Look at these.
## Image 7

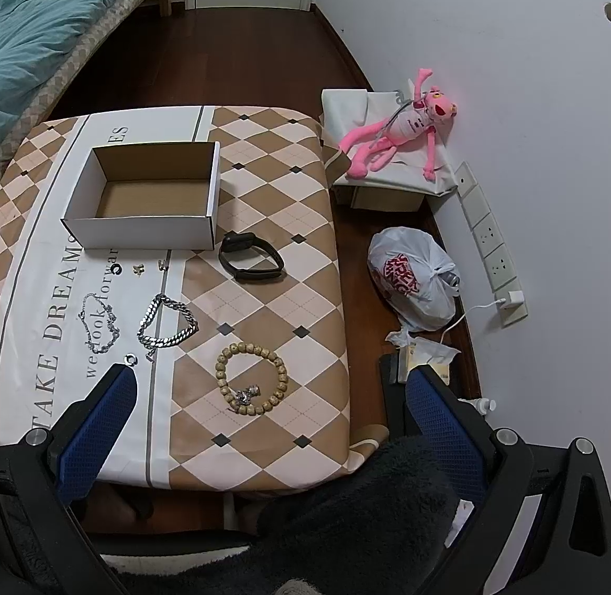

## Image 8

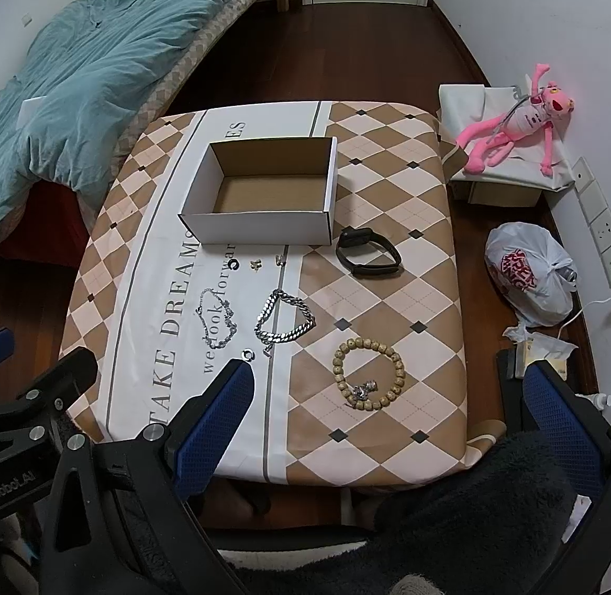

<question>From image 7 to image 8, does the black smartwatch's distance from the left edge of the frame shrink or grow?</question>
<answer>grow</answer>
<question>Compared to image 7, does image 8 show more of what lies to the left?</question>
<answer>yes</answer>
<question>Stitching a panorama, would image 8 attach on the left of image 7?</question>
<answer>yes</answer>
